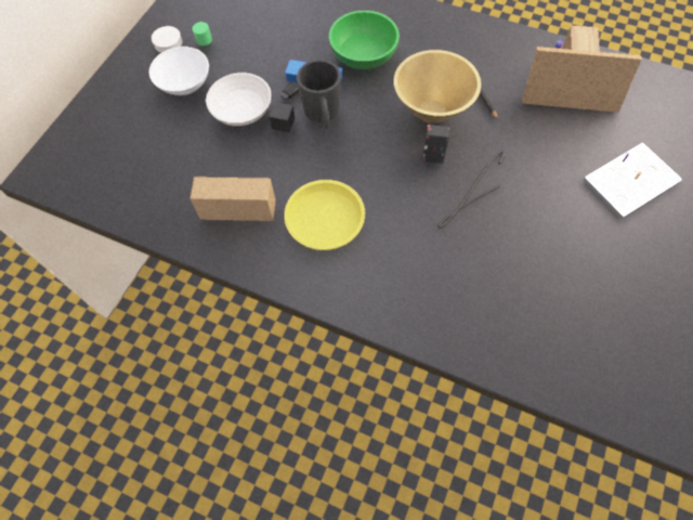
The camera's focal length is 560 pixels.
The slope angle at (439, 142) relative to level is 90 deg.
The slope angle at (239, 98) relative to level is 0 deg.
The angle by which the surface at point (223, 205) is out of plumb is 1 deg.
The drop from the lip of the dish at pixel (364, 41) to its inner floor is 0.035 m.
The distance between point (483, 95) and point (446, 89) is 0.066 m.
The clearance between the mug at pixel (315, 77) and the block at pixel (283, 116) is 0.016 m.
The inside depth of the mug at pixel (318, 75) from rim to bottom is 0.069 m.
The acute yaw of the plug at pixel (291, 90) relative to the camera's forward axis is 43 deg.
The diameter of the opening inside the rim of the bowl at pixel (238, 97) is 0.104 m.
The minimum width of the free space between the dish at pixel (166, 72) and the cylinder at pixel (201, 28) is 0.038 m.
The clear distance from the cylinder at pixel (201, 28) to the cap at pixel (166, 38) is 0.027 m.
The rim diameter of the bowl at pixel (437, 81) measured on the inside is 0.128 m.
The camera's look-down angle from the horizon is 64 deg.
